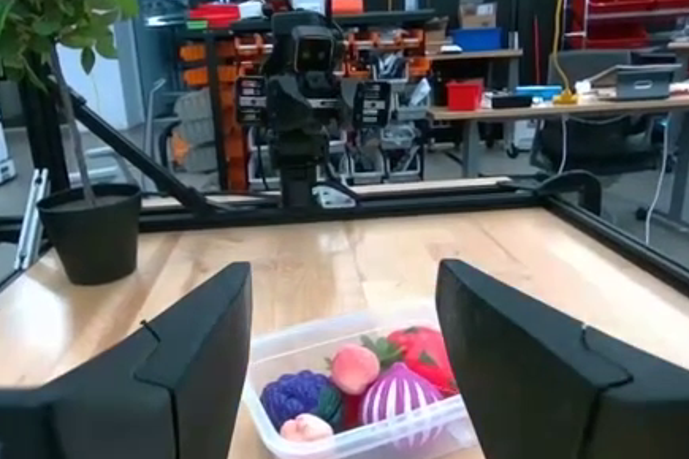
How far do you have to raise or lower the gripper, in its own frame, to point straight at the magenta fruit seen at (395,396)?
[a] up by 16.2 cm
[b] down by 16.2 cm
b
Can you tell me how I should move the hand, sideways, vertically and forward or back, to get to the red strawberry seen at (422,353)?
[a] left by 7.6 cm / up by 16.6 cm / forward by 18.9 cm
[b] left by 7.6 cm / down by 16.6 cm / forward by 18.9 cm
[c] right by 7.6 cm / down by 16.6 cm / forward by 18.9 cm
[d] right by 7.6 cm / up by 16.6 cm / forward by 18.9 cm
c
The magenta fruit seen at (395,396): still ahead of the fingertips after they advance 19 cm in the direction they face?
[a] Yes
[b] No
b
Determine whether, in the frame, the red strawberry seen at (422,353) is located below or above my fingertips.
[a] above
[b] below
b
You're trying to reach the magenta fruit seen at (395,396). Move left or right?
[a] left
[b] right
b
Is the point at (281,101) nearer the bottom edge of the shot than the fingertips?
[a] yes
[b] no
b
